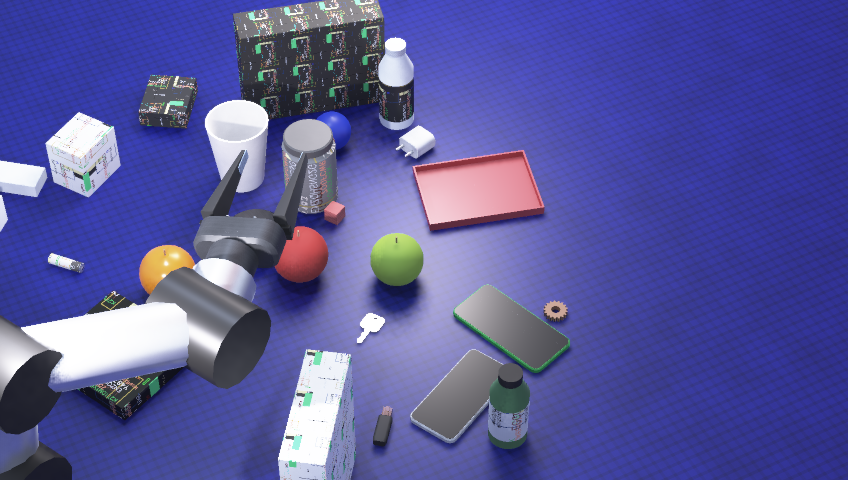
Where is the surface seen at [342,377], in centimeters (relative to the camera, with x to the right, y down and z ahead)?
(-9.4, 15.9, 201.9)

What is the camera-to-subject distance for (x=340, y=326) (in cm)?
233.2

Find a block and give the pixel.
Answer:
[334,212]

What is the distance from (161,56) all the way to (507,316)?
0.757 meters

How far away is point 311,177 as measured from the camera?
242.0cm

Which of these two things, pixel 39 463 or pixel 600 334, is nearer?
pixel 39 463

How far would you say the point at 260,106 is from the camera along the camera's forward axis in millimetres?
2473

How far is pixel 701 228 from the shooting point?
2.457 m

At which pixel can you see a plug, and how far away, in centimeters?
[416,142], 254.5 centimeters

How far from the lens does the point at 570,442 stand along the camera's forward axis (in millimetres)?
2197

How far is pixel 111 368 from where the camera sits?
1.861 m

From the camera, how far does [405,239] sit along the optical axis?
2.353 m

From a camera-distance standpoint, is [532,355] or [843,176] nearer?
[532,355]

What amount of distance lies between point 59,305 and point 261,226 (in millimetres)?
481

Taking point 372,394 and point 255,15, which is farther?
point 255,15

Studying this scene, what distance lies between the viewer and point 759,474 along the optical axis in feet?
7.092

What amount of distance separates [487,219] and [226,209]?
1.648 ft

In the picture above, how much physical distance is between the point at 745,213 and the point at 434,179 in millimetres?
447

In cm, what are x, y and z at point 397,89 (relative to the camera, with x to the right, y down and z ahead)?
(-3.9, -22.0, 254.3)
